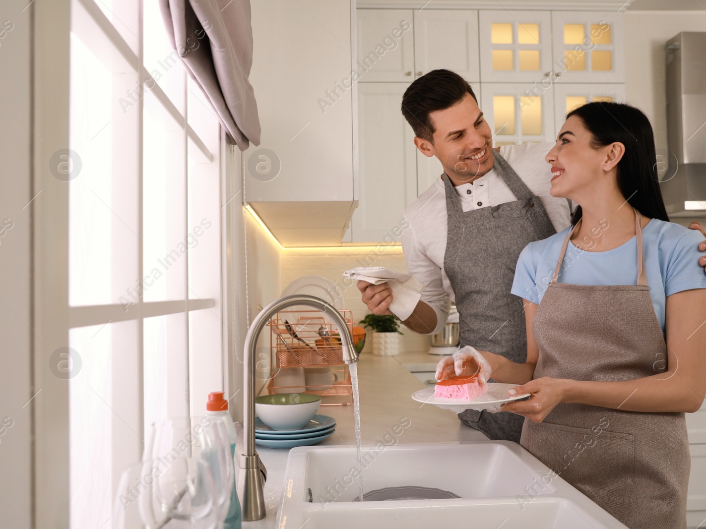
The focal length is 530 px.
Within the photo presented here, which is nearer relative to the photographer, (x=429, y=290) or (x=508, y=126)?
(x=429, y=290)

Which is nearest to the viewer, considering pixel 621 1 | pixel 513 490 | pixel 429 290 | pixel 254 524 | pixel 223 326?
pixel 254 524

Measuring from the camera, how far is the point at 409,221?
1594mm

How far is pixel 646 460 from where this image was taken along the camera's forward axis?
1.01m

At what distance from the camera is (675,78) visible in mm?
2932

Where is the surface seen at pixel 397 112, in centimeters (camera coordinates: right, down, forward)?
(23, -80, 278)

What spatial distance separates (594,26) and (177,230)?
2689 millimetres

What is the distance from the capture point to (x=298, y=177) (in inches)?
59.8

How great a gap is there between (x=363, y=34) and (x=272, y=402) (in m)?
2.18

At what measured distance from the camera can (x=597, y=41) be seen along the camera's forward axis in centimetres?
279

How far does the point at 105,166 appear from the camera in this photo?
699mm

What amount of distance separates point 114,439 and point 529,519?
62cm

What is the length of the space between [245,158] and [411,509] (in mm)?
1069

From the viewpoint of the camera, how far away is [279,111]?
1527mm

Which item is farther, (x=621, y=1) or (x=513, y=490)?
(x=621, y=1)

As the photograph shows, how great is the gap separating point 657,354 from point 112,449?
988 millimetres

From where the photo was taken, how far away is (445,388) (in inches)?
39.5

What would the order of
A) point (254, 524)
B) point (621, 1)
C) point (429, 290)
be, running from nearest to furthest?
point (254, 524)
point (429, 290)
point (621, 1)

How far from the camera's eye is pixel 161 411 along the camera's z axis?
989 millimetres

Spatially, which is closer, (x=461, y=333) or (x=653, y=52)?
(x=461, y=333)

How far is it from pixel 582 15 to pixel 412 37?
0.91 metres

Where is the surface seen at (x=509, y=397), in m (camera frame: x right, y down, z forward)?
(0.26, 0.23, 0.89)

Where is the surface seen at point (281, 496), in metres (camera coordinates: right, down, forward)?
(-0.11, 0.37, 0.85)
